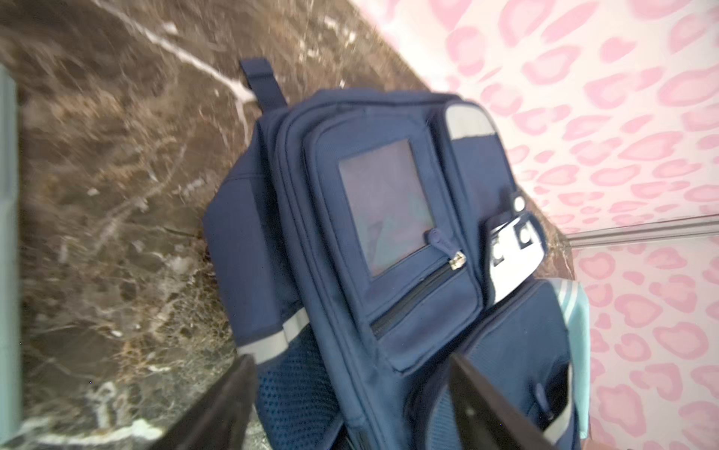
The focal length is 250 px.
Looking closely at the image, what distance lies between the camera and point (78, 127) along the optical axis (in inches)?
5.72

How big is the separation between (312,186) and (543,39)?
0.406 metres

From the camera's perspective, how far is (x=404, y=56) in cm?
36.6

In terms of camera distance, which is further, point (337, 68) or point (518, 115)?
point (518, 115)

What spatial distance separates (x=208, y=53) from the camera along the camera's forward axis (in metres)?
0.197

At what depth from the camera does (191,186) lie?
17.4 cm

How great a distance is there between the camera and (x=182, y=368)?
15.4 cm

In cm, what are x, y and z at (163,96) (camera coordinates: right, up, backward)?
(-12.9, 8.3, -17.4)

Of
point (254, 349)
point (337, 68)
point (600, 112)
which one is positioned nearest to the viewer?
point (254, 349)

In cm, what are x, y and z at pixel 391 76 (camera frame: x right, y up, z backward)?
(5.5, 18.5, -33.5)

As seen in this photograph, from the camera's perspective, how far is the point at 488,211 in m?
0.231

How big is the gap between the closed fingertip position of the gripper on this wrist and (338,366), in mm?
47

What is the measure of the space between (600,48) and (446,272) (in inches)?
15.38

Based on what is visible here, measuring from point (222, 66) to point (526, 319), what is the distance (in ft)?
1.115

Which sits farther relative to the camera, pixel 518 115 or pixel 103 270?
pixel 518 115

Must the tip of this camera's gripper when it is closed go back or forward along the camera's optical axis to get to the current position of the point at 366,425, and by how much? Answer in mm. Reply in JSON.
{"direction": "forward", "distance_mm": 44}

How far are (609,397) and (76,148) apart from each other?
98.0 centimetres

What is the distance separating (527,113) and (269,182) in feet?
1.587

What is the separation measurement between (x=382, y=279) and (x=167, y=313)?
0.135 m

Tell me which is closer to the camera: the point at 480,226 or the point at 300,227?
the point at 300,227

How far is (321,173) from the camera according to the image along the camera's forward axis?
145mm

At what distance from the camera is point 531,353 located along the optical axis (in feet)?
0.784

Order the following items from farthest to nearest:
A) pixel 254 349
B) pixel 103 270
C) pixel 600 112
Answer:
pixel 600 112 → pixel 103 270 → pixel 254 349

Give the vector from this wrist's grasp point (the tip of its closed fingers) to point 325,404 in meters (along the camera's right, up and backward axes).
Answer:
(-0.013, -0.047, -0.051)

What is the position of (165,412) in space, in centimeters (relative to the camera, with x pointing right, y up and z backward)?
(-10.8, -10.2, -14.6)

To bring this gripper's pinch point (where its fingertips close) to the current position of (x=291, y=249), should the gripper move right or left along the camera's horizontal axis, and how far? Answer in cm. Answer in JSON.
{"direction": "left", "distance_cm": 3.1}

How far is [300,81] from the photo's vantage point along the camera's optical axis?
0.804 ft
